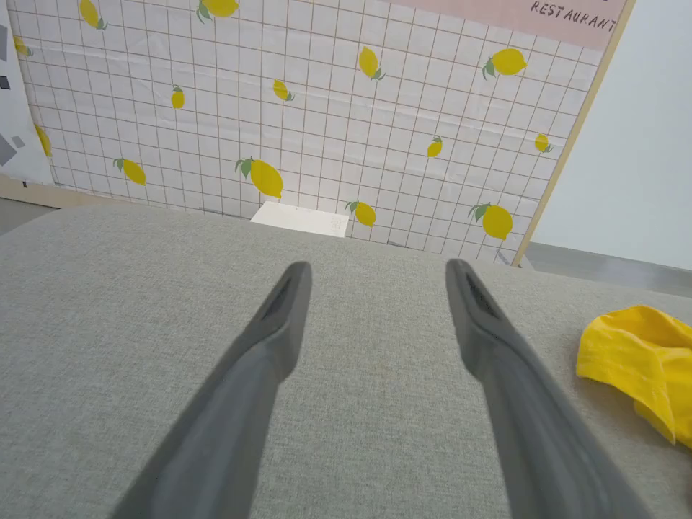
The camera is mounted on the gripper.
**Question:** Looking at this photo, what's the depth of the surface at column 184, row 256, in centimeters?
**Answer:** 32.6

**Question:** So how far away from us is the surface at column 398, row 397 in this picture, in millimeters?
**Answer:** 223

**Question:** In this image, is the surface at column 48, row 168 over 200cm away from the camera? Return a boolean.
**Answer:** False

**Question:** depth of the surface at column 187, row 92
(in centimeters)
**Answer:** 79.1

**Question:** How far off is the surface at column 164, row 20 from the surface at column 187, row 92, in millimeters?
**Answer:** 142

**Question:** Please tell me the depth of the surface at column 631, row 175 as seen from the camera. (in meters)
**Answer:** 0.956

